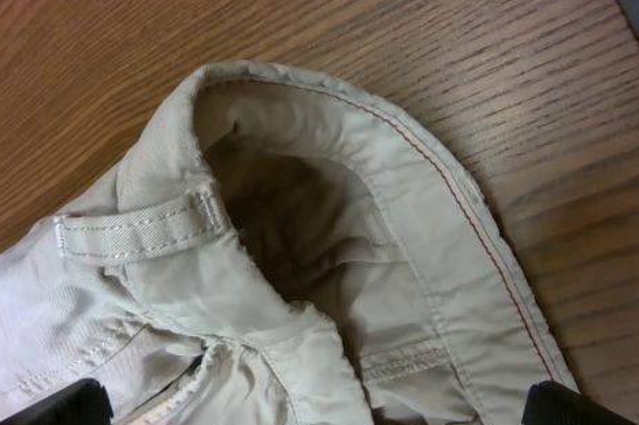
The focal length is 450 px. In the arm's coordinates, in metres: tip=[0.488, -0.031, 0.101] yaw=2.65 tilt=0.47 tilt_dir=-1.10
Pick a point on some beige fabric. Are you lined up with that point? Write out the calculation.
Beige fabric: pixel (361, 372)
Going straight down, the gripper lands at: (405, 294)
Gap right in the image ≈ -0.015 m
Gap up in the image ≈ -0.033 m
Image right, in the arm's axes = (cos(yaw), sin(yaw)) = (cos(2.65), sin(2.65)) = (-0.882, 0.472)
Image up, in the arm's axes = (-sin(yaw), cos(yaw)) = (-0.472, -0.882)
Move = gap right × image right + gap up × image up = -0.015 × (-0.882, 0.472) + (-0.033) × (-0.472, -0.882) = (0.029, 0.022) m
New position = tip + move = (0.488, -0.031) + (0.029, 0.022) = (0.517, -0.009) m
Length of the move = √(0.029² + 0.022²) = 0.036 m
Lined up (within 0.02 m)? 0.036 ≥ 0.02, so no
